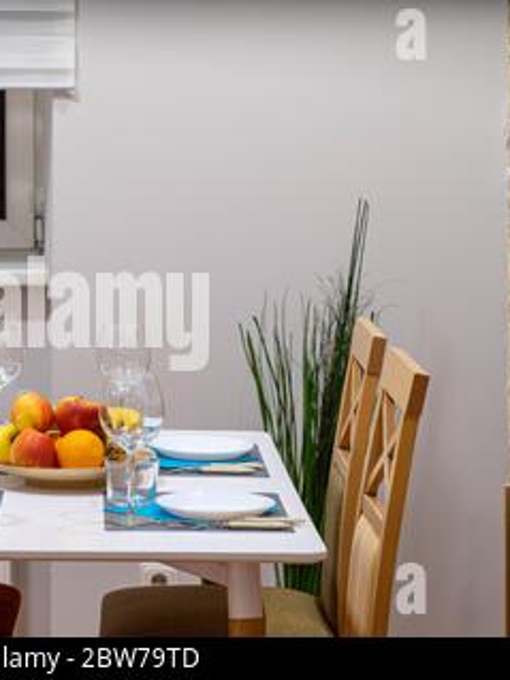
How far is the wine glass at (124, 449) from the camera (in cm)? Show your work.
Opposite edges: (132, 374), (127, 524)
Physical size ≈ 25.6 cm
Size in pixels = √((132 - 127)² + (524 - 374)²) = 150 px
Focal length ≈ 1830 px
Distance from the camera = focal length · physical size / size in pixels = 1830 · 25.6 / 150 = 312.3 cm
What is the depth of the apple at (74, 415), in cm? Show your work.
Opposite edges: (53, 415), (99, 415)
Physical size ≈ 8.3 cm
Size in pixels = 99 - 53 = 46 px
Distance from the camera = focal length · physical size / size in pixels = 1830 · 8.3 / 46 = 330.2 cm
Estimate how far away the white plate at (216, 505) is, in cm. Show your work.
Opposite edges: (157, 503), (276, 503)
Physical size ≈ 20.5 cm
Size in pixels = 276 - 157 = 119 px
Distance from the camera = focal length · physical size / size in pixels = 1830 · 20.5 / 119 = 315.3 cm
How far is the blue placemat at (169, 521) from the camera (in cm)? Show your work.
Opposite edges: (104, 511), (285, 511)
Physical size ≈ 30.7 cm
Size in pixels = 285 - 104 = 181 px
Distance from the camera = focal length · physical size / size in pixels = 1830 · 30.7 / 181 = 310.4 cm
